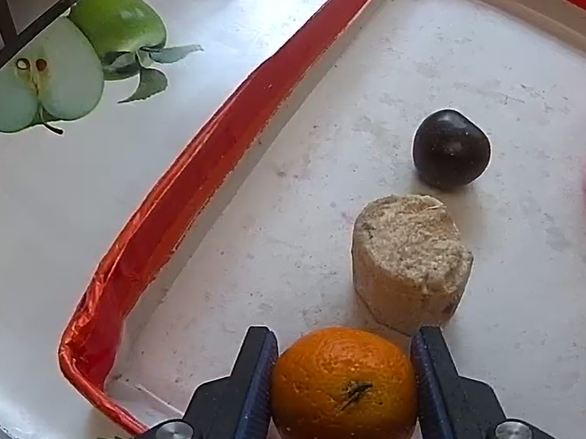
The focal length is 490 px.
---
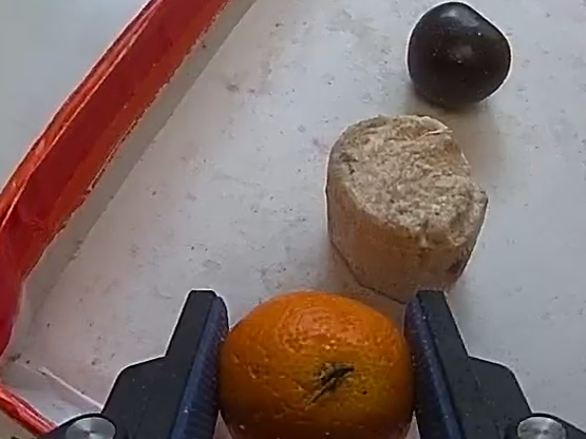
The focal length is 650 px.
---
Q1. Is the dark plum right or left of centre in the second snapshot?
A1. right

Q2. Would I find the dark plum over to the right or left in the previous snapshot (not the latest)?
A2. right

